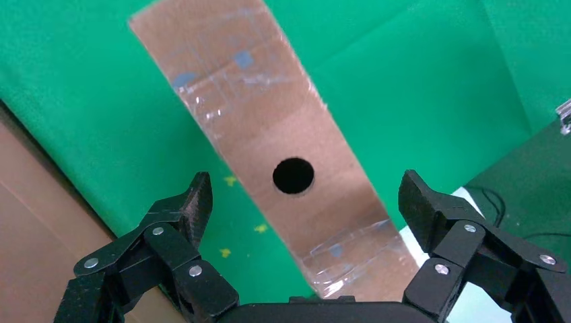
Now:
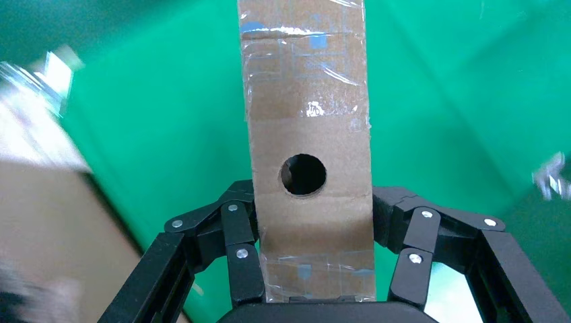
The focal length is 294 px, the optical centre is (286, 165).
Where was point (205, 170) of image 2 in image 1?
[140, 73]
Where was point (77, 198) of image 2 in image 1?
out of view
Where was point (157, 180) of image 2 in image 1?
[73, 85]
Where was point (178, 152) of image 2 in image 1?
[98, 45]
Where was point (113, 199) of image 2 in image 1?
[11, 111]
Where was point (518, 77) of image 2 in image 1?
out of view
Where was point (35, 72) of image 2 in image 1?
out of view
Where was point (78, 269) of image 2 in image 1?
out of view
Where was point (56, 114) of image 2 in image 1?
out of view
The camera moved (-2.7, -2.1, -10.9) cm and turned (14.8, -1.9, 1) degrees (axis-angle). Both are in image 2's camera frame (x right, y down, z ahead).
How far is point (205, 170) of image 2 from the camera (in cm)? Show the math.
In image 1: (140, 73)
Lens distortion: small
Corrected for the turn = (140, 73) rotated by (-14.8, 1.9, -1) degrees = (157, 155)
Disparity in x = 157 − 205 = -48 px
Pixels from centre = 157 − 286 = -129 px
Depth = (focal length × move right − pixels from centre × move ahead) ÷ disparity = (294 × (-2.7) − (-129) × (-10.9)) ÷ (-48) = (-793.8 − 1406.1) ÷ (-48) = -2199.9 ÷ (-48) = 45.8 cm
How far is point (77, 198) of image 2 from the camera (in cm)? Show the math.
In image 1: out of view, so can't triangulate
Depth by eye ≈ 42.3 cm
